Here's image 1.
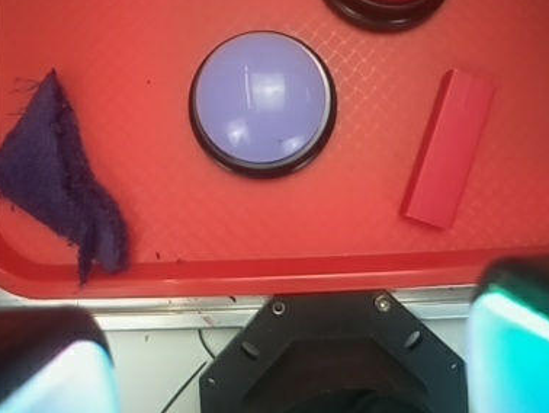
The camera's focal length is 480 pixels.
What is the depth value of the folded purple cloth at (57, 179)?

around 0.268 meters

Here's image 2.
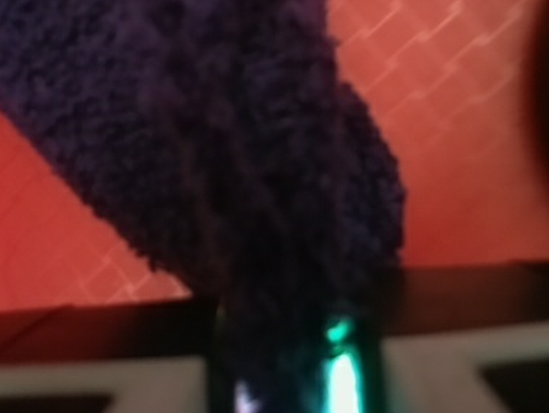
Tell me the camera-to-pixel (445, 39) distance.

around 0.095 meters

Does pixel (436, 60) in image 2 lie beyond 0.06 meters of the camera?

yes

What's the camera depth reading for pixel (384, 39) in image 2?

around 0.097 meters

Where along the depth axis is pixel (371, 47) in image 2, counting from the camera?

around 0.097 meters

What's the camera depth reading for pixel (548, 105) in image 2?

around 0.094 meters

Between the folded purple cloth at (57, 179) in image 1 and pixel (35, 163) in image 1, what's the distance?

around 0.018 meters

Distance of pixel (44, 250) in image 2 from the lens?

around 0.109 meters

